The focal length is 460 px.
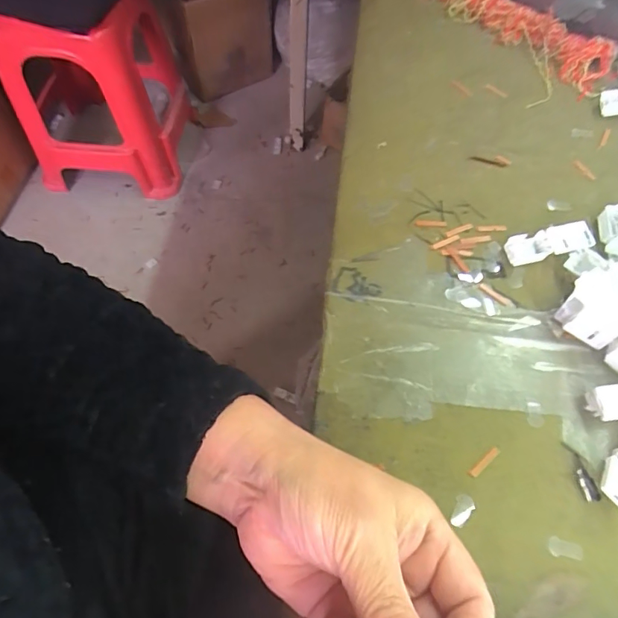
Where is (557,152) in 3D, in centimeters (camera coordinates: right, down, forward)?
(20.3, -12.7, 37.7)

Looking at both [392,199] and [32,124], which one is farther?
[32,124]

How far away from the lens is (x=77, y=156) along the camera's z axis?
1190 millimetres

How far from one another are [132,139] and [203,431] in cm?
113.5

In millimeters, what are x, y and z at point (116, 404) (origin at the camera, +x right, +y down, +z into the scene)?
(-101, 50, 245)

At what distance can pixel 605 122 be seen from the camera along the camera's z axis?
397mm

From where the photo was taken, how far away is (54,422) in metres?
0.257

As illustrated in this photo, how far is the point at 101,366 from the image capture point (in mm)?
254

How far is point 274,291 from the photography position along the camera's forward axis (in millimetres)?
1203

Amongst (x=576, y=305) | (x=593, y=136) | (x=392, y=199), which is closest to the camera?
(x=576, y=305)

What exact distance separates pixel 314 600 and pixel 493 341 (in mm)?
181

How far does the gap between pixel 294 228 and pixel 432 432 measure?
1.051m

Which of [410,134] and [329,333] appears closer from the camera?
[329,333]

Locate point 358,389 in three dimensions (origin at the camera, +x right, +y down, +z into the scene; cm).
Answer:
(3.0, 4.8, 27.8)

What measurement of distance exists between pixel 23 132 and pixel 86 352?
1.146 meters

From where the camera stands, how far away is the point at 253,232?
1.264 metres

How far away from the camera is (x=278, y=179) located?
1351 mm

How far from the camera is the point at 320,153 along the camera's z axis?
54.73 inches

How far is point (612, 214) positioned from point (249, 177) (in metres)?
1.120

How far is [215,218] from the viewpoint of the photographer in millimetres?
1284

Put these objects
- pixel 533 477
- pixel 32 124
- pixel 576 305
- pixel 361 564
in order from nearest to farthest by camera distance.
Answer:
pixel 361 564, pixel 533 477, pixel 576 305, pixel 32 124

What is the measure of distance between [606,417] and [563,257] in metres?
0.109

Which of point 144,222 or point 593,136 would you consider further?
point 144,222
